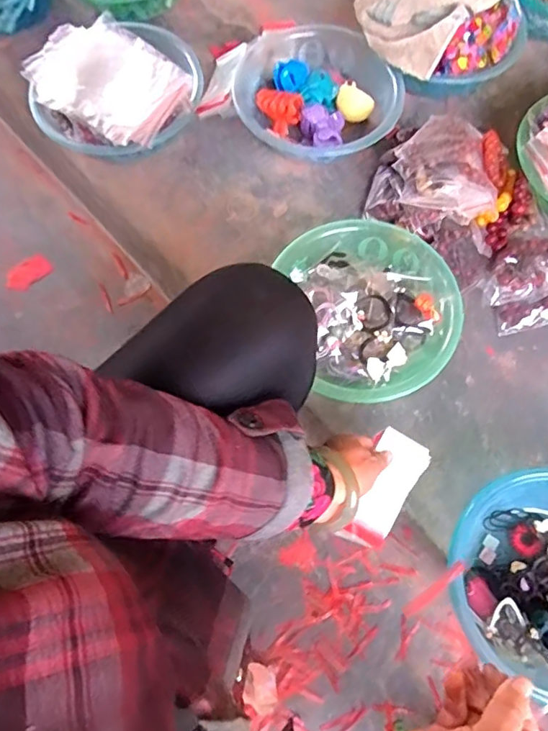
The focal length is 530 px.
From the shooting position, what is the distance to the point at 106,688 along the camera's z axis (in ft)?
0.704

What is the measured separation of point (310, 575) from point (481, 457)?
0.306 m

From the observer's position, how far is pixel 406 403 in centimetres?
66.3

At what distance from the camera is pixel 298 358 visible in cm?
47.7

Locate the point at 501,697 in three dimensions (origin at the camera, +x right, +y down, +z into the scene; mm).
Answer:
(152, 222, 337)

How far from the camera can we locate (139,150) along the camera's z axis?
2.460ft

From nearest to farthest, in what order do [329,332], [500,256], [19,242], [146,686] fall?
1. [146,686]
2. [329,332]
3. [500,256]
4. [19,242]

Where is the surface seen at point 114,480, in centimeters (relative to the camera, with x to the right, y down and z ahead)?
(-9.6, 7.0, 32.2)

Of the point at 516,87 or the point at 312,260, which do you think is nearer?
the point at 312,260

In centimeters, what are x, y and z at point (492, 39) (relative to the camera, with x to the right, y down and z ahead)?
(31.3, -46.4, 76.9)

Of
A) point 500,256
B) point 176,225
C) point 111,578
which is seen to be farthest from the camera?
point 176,225

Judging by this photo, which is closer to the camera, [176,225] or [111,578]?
[111,578]

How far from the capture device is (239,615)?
39.5 centimetres

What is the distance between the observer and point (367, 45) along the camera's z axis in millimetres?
815

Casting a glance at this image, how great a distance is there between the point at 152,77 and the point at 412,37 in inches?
14.19

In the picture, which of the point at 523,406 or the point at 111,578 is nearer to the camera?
the point at 111,578

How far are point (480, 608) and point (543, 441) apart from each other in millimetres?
224

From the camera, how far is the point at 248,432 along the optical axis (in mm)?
404

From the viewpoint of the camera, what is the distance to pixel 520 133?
72.2cm

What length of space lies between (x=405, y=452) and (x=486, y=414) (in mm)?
173

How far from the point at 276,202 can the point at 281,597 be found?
22.50 inches

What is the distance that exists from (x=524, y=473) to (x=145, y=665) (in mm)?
456

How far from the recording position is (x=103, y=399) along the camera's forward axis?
324 mm
